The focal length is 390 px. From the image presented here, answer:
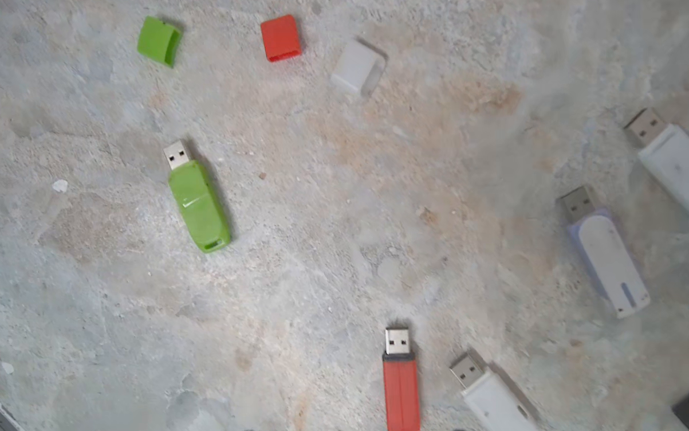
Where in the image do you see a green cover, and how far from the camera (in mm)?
(159, 41), 203 mm

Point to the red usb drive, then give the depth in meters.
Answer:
(401,388), 0.195 meters

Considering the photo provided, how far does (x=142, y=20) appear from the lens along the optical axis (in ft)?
0.693

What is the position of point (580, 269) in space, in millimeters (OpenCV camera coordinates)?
(116, 25, 187)

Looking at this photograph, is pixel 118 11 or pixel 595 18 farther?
pixel 118 11

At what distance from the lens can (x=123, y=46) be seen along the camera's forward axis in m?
0.214

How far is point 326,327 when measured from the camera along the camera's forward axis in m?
0.207

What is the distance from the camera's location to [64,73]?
219 mm

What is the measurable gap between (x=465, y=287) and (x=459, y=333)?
2.3 centimetres

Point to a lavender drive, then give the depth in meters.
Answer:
(602, 256), 0.176 meters

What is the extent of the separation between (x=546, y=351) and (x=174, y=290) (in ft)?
0.658

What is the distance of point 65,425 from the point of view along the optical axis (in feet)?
0.761

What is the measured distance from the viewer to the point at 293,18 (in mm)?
195

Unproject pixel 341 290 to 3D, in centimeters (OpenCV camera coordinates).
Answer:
(-0.2, 3.7, 20.4)

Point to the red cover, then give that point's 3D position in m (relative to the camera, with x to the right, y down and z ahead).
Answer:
(280, 36), at (-0.032, -0.082, 0.195)

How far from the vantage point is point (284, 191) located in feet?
0.676

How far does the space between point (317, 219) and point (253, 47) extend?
0.293ft

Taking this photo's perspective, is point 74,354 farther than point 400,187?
Yes

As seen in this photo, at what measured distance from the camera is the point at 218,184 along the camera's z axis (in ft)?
0.691

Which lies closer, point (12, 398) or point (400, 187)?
point (400, 187)

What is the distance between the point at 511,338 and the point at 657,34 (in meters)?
0.149
